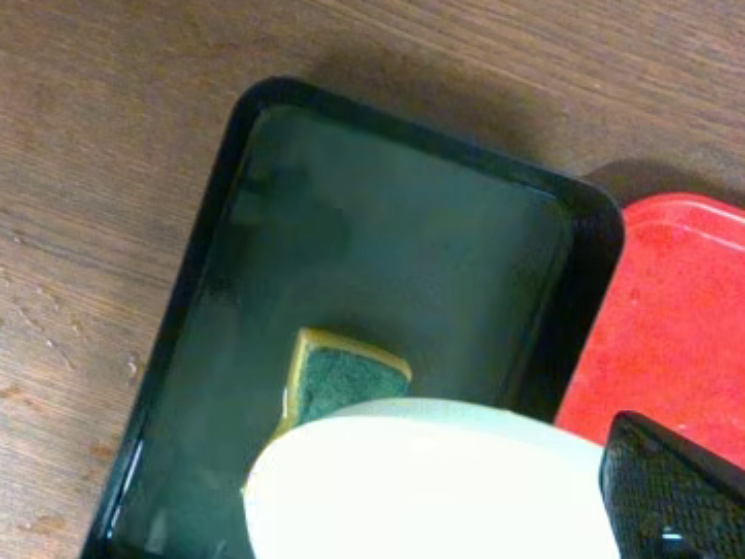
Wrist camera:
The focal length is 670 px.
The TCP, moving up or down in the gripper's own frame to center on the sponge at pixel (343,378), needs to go 138 mm down.
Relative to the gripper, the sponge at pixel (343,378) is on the right.
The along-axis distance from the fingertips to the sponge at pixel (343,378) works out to 183 mm.
